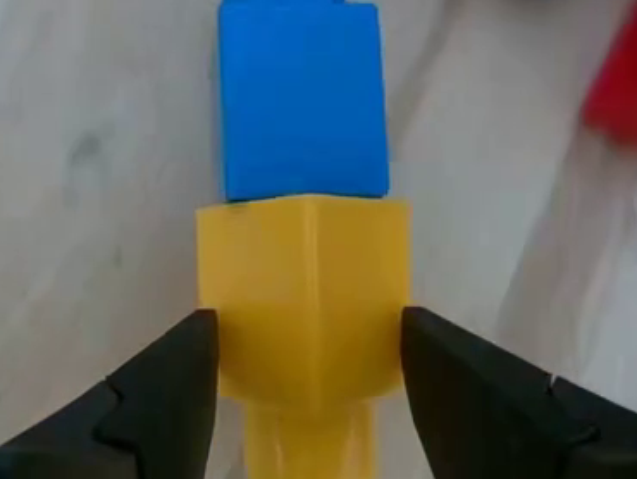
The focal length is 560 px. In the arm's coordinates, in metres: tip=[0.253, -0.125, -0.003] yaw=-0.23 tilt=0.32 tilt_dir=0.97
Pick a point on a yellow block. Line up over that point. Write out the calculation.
Yellow block: at (303, 319)
Spot straight below the gripper: (303, 326)
Gap right in the image ≈ -0.002 m
Gap up in the image ≈ 0.004 m
Image right, in the arm's axes = (cos(yaw), sin(yaw)) = (cos(-0.23), sin(-0.23)) = (0.974, -0.228)
Image up, in the arm's axes = (-sin(yaw), cos(yaw)) = (0.228, 0.974)
Move = gap right * image right + gap up * image up = -0.002 * (0.974, -0.228) + 0.004 * (0.228, 0.974) = (-0.001, 0.004) m
New position = tip + move = (0.253, -0.125) + (-0.001, 0.004) = (0.252, -0.121) m
Distance to move = sqrt((-0.001)^2 + 0.004^2) = 0.004 m
Lined up before moving (within 0.02 m)? 0.004 < 0.02, so yes
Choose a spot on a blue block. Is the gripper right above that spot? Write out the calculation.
Blue block: at (302, 78)
Spot straight below the gripper: (303, 326)
Gap right in the image ≈ -0.001 m
Gap up in the image ≈ 0.047 m
Image right, in the arm's axes = (cos(yaw), sin(yaw)) = (cos(-0.23), sin(-0.23)) = (0.974, -0.228)
Image up, in the arm's axes = (-sin(yaw), cos(yaw)) = (0.228, 0.974)
Move = gap right * image right + gap up * image up = -0.001 * (0.974, -0.228) + 0.047 * (0.228, 0.974) = (0.010, 0.046) m
New position = tip + move = (0.253, -0.125) + (0.010, 0.046) = (0.263, -0.079) m
Distance to move = sqrt(0.010^2 + 0.046^2) = 0.047 m
Lined up (within 0.02 m)? 0.047 >= 0.02, so no
